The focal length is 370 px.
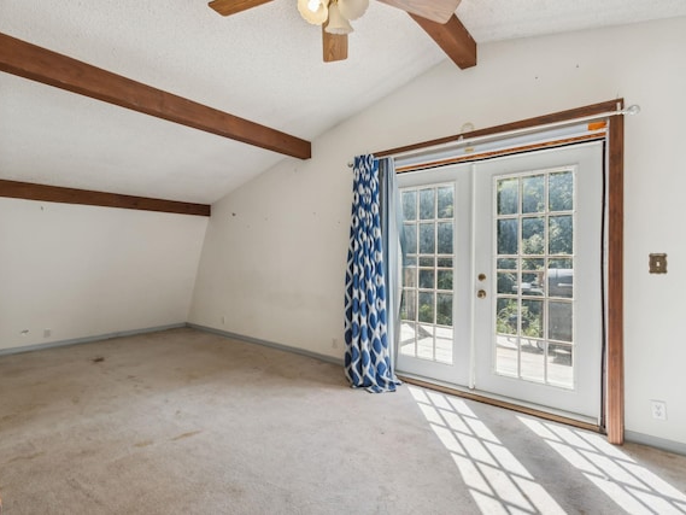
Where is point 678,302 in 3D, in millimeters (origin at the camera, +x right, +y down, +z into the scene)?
(2046, 272, 2260)

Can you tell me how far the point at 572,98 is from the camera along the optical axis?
262 cm

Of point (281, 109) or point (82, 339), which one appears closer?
point (281, 109)

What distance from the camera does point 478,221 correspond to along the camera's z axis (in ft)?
10.3

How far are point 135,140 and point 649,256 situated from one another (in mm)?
4251

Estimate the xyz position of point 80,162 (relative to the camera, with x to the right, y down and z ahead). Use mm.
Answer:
(-2668, -967, 3699)

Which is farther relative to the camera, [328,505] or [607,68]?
[607,68]

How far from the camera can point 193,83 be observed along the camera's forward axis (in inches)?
113

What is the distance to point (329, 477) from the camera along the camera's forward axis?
6.66 feet

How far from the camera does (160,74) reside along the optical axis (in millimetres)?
2695

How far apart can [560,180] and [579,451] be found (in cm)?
185

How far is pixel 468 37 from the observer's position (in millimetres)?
2846

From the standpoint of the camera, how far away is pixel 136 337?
534 centimetres

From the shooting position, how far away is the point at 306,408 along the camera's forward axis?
2.91 m

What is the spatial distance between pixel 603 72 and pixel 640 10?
1.19 ft

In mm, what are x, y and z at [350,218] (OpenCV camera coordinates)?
(74, -408, 3878)

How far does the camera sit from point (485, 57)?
301 centimetres

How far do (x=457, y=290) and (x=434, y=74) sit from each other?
6.36 feet

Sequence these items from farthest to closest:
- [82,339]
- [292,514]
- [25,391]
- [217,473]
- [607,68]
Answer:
1. [82,339]
2. [25,391]
3. [607,68]
4. [217,473]
5. [292,514]

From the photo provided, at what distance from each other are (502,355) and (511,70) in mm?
2278

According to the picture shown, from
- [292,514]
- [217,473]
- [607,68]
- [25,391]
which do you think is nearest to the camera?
[292,514]

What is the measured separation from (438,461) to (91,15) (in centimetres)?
333

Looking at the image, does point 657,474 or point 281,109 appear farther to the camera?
point 281,109
